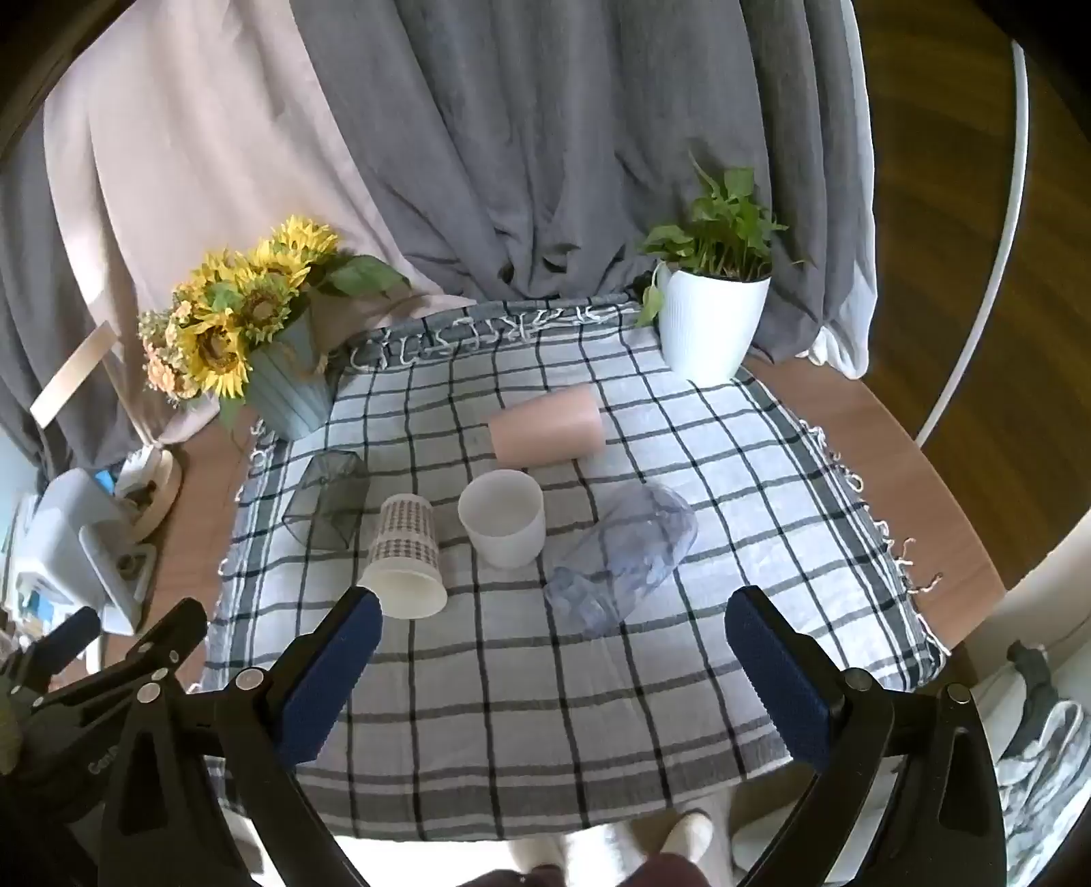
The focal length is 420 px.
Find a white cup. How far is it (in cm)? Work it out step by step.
Position in the image: (502, 510)
Opposite edges: (498, 469), (504, 568)
Apparent size = sqrt((504 - 498)**2 + (568 - 469)**2) = 99 px
Real size ~ 8.5 cm
Distance = focal length * real size / apparent size = 420 * 8.5 / 99 = 36.1 cm
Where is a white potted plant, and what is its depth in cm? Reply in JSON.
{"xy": [710, 282], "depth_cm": 40.1}
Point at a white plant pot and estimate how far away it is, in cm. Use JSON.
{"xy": [710, 318], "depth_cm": 44.1}
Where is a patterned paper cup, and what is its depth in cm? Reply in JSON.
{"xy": [403, 577], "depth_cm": 30.4}
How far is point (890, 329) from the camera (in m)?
0.436
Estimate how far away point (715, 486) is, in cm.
41.1
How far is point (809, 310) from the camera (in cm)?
47.8
